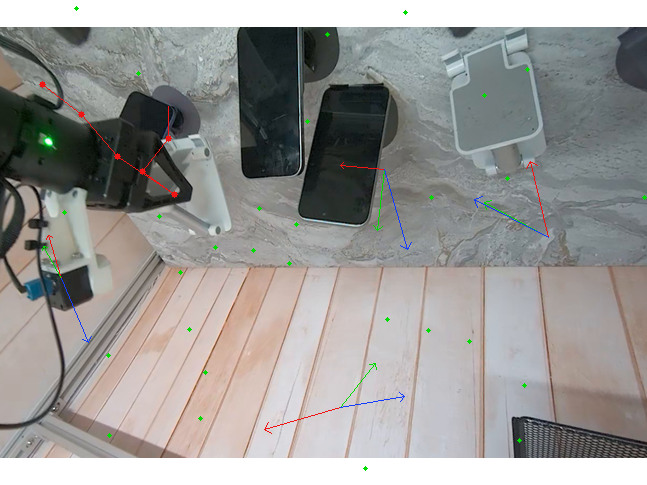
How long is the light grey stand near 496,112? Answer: ~11.8 centimetres
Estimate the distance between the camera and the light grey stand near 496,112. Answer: ~31.7 centimetres
